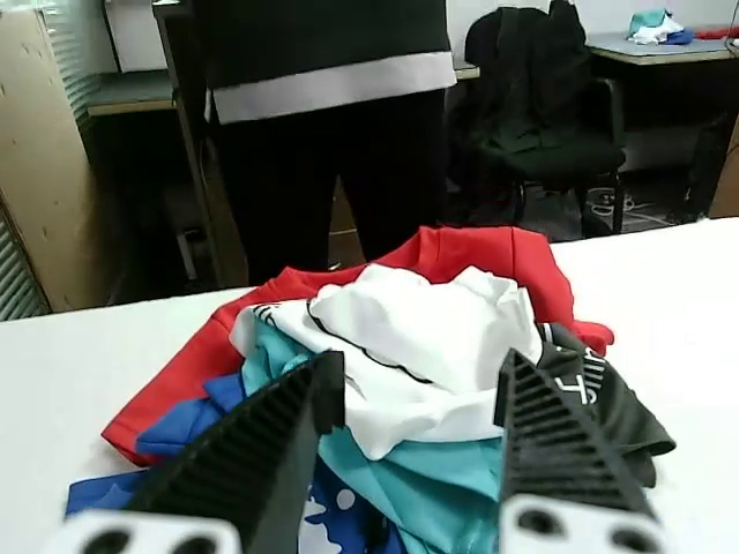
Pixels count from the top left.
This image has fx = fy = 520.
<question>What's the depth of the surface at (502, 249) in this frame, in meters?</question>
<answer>The depth is 0.404 m.</answer>
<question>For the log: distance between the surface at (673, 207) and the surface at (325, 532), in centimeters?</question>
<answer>Approximately 217.5 cm.</answer>
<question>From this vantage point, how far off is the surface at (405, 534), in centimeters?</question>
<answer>23.5 cm, roughly.</answer>
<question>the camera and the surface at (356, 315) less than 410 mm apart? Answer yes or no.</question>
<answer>yes</answer>
